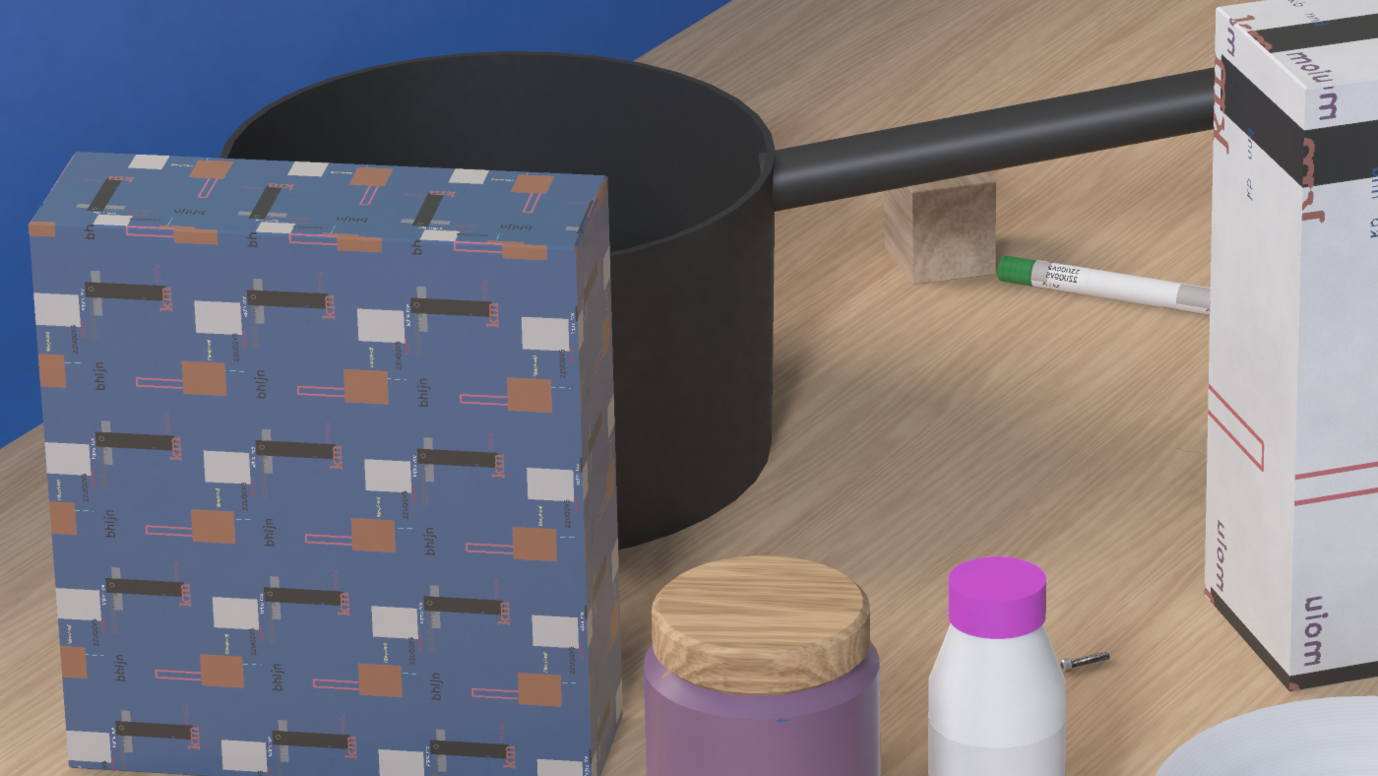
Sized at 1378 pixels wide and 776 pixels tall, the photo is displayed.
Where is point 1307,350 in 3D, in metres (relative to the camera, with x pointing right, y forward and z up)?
(0.202, 1.918, 0.012)

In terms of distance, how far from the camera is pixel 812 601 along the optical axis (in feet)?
5.61

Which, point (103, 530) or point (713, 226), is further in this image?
point (713, 226)

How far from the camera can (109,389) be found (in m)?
1.88

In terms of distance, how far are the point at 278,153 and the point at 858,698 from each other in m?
0.53

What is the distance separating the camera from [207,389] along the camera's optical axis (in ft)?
6.14

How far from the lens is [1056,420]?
7.105ft

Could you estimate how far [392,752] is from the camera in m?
1.92

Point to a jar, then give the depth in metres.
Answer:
(762, 673), 1.684 metres

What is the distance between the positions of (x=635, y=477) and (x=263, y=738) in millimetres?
205

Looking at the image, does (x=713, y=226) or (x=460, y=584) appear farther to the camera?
(x=713, y=226)

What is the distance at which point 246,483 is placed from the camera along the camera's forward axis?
1.88 metres

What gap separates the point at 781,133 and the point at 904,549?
38.2 cm

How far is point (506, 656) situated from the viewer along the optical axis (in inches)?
74.66

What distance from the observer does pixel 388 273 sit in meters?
1.84

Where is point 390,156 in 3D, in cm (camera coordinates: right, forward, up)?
(-11.2, 220.0, 8.7)

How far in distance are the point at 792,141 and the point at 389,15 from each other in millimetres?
179

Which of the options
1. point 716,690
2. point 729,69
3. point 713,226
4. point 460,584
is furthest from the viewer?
point 729,69

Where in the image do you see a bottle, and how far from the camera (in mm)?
[996, 677], 1791 mm
